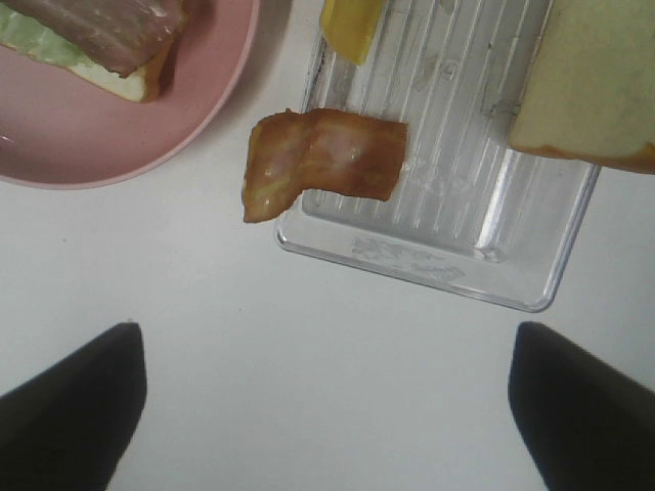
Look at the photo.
The gripper's vertical error to the white bread slice at pixel (x=587, y=107), expressed in its own frame, is 44 millimetres up.
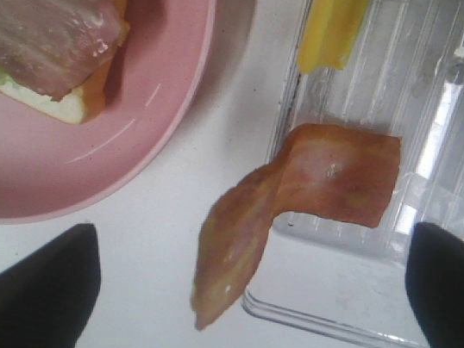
The gripper's vertical error to the sandwich, expressed in its own frame, is 54 millimetres up.
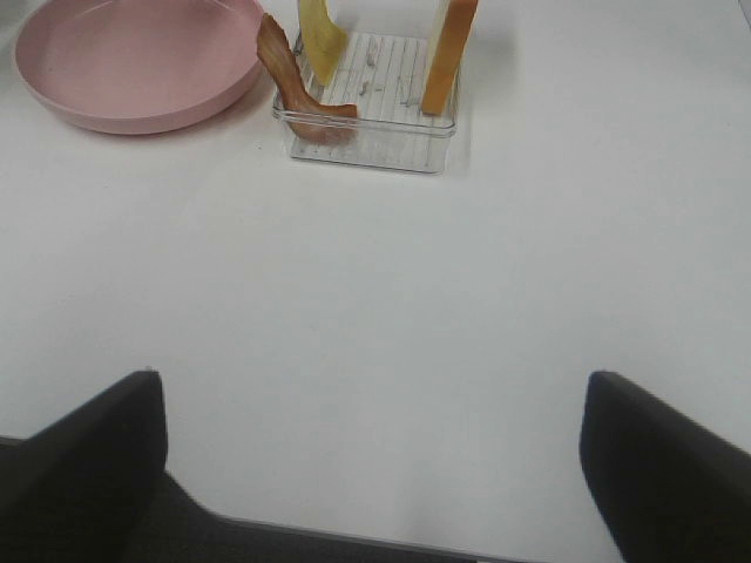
The gripper's vertical error to the yellow cheese slice at pixel (x=324, y=41), expressed in its own frame, is 68 millimetres up.
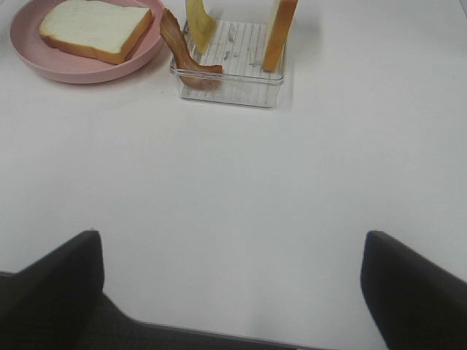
The gripper's vertical error to the white bread slice at pixel (x=103, y=30), expressed in its own frame, is 61 millimetres up.
